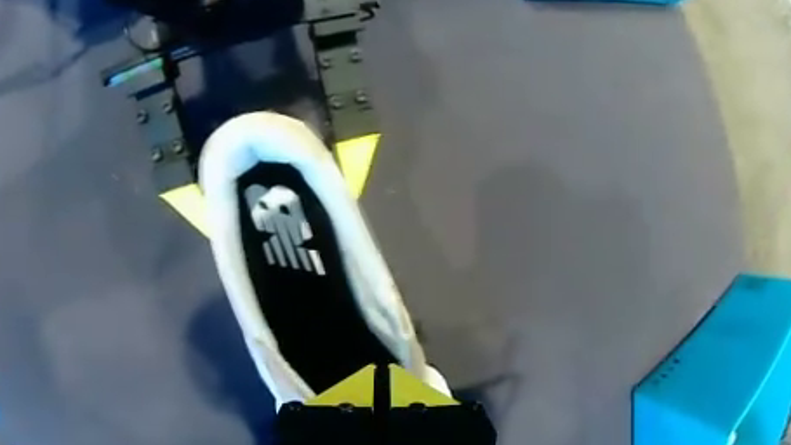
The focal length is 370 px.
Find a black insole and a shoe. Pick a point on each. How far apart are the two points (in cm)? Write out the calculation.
Black insole: at (296, 256), depth ~ 20.1 cm
Shoe: at (315, 301), depth ~ 20.7 cm
Gap in the image plane ~ 2.8 cm
Depth gap = 20.7 - 20.1 = 0.6 cm
Distance = sqrt(gap in the image plane**2 + depth gap**2) = sqrt(2.8**2 + 0.6**2) = 2.9 cm
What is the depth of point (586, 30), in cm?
28.0
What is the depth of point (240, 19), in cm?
12.2
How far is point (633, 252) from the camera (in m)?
0.296
